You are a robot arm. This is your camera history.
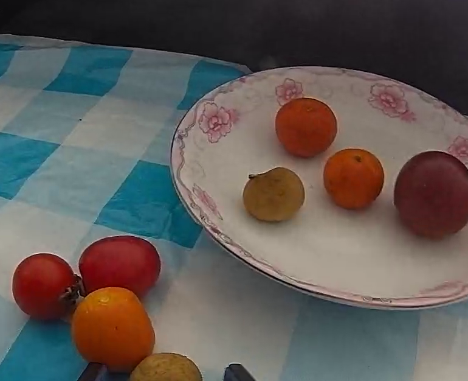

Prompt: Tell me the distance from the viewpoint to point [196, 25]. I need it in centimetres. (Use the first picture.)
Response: 32.8 centimetres

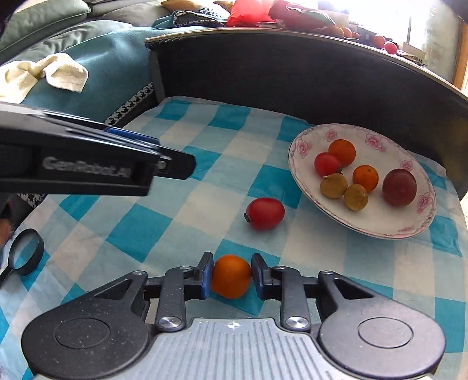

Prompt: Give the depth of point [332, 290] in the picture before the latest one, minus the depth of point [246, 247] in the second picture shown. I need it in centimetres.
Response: -3.3 centimetres

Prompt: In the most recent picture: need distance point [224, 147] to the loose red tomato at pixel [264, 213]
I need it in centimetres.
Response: 13.6 centimetres

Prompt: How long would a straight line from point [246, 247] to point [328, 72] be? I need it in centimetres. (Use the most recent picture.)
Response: 25.3 centimetres

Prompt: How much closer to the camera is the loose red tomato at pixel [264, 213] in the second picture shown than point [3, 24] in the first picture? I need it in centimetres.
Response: 19.7 centimetres

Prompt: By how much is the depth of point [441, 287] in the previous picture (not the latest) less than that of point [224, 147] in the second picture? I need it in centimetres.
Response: 11.2 centimetres

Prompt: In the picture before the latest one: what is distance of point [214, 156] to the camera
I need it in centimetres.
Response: 23.7 centimetres

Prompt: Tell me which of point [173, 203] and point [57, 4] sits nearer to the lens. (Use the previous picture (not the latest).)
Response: point [173, 203]

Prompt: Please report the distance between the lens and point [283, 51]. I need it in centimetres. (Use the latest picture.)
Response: 23.8 centimetres

